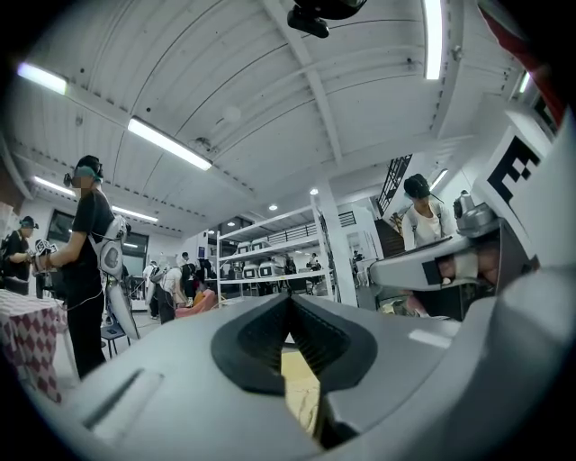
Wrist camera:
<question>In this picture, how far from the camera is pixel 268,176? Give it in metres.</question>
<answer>2.61 meters</answer>
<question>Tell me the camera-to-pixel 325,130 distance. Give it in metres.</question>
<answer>1.73 meters</answer>
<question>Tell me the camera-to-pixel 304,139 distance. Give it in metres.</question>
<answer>1.86 meters</answer>
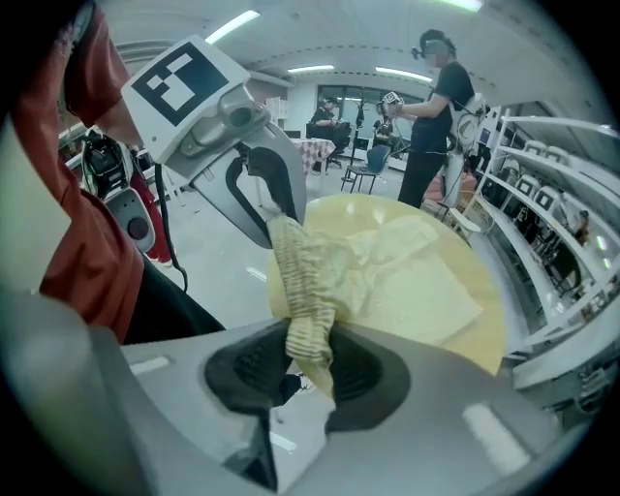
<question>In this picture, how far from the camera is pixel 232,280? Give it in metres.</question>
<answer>1.01 meters</answer>
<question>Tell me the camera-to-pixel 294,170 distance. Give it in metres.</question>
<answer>0.13 meters</answer>
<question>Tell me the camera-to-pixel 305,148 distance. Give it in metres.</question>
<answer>1.28 meters</answer>
